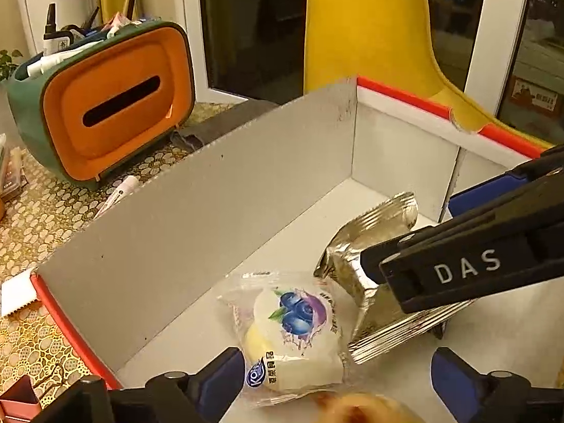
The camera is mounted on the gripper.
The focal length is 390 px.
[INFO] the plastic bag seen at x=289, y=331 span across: 0.057 m
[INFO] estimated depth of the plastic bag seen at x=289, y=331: 0.199 m
